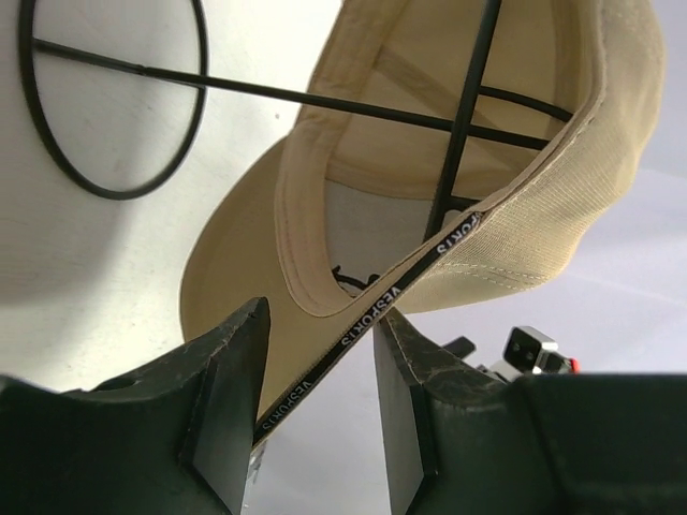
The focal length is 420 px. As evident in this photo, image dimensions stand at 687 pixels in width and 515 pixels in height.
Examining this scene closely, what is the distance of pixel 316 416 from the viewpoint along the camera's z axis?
870 millimetres

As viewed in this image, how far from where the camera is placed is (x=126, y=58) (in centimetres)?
22.4

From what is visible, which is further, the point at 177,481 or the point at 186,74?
the point at 186,74

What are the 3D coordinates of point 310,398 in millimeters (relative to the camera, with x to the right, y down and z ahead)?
(-51, 284, 873)

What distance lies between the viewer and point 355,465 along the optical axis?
859 mm

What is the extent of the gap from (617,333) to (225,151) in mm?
815

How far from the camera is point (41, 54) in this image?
6.96 inches

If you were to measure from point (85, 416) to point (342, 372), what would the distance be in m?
0.85

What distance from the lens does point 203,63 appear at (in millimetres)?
295

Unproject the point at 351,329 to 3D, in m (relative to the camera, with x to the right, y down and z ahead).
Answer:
(0.005, 0.020, 0.121)

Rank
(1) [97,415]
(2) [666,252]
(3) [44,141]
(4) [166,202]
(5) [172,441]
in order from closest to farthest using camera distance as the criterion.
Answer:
(1) [97,415], (5) [172,441], (3) [44,141], (4) [166,202], (2) [666,252]

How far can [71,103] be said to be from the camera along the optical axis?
19.8 cm

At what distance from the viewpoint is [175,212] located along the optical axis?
312mm

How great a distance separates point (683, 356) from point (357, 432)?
64.0 cm

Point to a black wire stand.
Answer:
[462, 118]

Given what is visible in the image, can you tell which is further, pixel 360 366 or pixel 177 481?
pixel 360 366

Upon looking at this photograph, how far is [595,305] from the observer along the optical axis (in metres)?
0.82
